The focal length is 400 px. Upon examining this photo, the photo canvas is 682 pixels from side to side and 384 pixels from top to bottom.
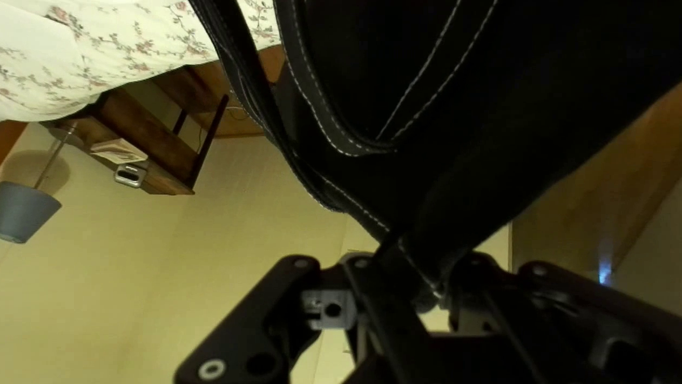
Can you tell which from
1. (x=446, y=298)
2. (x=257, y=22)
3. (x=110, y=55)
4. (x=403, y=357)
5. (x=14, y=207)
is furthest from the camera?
(x=14, y=207)

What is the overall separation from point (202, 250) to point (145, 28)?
145.8cm

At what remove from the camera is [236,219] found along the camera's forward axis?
2086 millimetres

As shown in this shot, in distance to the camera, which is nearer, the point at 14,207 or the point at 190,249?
the point at 14,207

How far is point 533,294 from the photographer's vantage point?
0.115 m

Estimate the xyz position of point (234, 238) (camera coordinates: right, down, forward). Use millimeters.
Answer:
(-544, 238, 2031)

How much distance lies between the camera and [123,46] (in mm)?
819

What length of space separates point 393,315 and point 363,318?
1.4cm

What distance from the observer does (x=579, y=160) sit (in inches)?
5.16

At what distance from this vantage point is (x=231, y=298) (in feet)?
6.165

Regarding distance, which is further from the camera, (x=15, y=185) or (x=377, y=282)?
(x=15, y=185)

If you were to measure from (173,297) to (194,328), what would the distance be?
0.689ft

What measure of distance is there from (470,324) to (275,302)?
2.19 inches

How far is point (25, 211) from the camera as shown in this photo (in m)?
1.406

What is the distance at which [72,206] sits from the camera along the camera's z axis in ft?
5.462

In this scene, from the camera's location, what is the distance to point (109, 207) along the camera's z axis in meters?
1.802

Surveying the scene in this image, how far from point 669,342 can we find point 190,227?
2.225 metres

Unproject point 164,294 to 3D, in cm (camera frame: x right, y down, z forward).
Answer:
(-87.9, 50.9, 198.0)

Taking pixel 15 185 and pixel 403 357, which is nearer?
pixel 403 357

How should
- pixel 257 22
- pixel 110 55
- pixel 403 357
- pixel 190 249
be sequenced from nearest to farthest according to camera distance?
pixel 403 357, pixel 257 22, pixel 110 55, pixel 190 249

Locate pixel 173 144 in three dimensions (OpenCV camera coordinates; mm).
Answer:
(-742, -210, 1765)

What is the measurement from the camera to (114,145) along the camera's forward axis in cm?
159.0

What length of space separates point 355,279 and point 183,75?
6.634 ft
